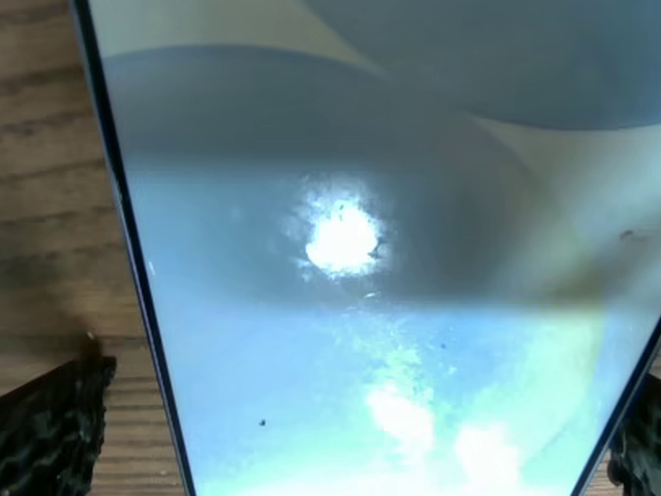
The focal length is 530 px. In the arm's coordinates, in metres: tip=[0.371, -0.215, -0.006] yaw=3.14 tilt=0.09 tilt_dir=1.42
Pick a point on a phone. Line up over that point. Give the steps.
Phone: at (440, 104)
Going straight down, the gripper lands at: (354, 391)
Offset right in the image ≈ 0.010 m
Offset up in the image ≈ 0.057 m
Image right, in the arm's axes = (cos(yaw), sin(yaw)) = (cos(3.14), sin(3.14)) = (-1.000, 0.002)
Image up, in the arm's axes = (-sin(yaw), cos(yaw)) = (-0.002, -1.000)
Move = offset right × image right + offset up × image up = 0.010 × (-1.000, 0.002) + 0.057 × (-0.002, -1.000) = (-0.010, -0.057) m
New position = tip + move = (0.371, -0.215) + (-0.010, -0.057) = (0.361, -0.272) m
Length of the move = √((-0.010)² + (-0.057)²) = 0.058 m
Lined up before the move (within 0.02 m)? 0.058 ≥ 0.02, so no
